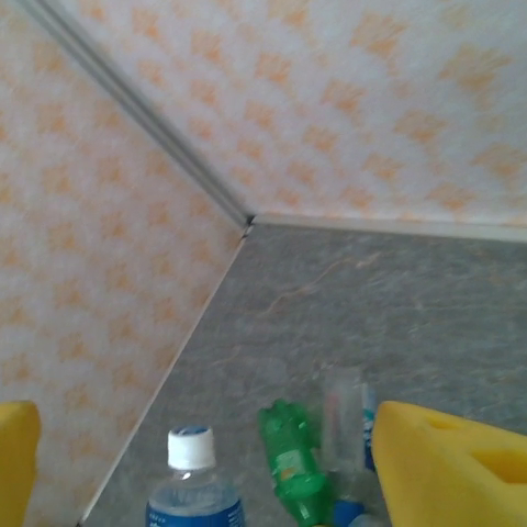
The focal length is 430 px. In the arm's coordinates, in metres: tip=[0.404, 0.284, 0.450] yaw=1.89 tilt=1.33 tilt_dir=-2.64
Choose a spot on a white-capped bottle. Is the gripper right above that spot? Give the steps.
White-capped bottle: pixel (193, 499)
Where the gripper would land: below the image
Error right in the image ≈ -0.134 m
Error up in the image ≈ 0.048 m
Image right, in the arm's axes = (cos(yaw), sin(yaw)) = (cos(1.89), sin(1.89)) = (-0.314, 0.949)
Image up, in the arm's axes = (-sin(yaw), cos(yaw)) = (-0.949, -0.314)
Move = error right × image right + error up × image up = -0.134 × (-0.314, 0.949) + 0.048 × (-0.949, -0.314) = (-0.003, -0.142) m
Goal = tip + move = (0.404, 0.284) + (-0.003, -0.142) = (0.401, 0.142) m
Distance to move = √((-0.003)² + (-0.142)²) = 0.142 m
Lined up (within 0.02 m)? 0.142 ≥ 0.02, so no
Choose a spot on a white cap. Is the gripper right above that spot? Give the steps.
White cap: pixel (191, 444)
Where the gripper would land: below the image
Error right in the image ≈ -0.127 m
Error up in the image ≈ 0.078 m
Image right, in the arm's axes = (cos(yaw), sin(yaw)) = (cos(1.89), sin(1.89)) = (-0.314, 0.949)
Image up, in the arm's axes = (-sin(yaw), cos(yaw)) = (-0.949, -0.314)
Move = error right × image right + error up × image up = -0.127 × (-0.314, 0.949) + 0.078 × (-0.949, -0.314) = (-0.034, -0.145) m
Goal = tip + move = (0.404, 0.284) + (-0.034, -0.145) = (0.370, 0.139) m
Distance to move = √((-0.034)² + (-0.145)²) = 0.149 m
Lined up (within 0.02 m)? 0.149 ≥ 0.02, so no
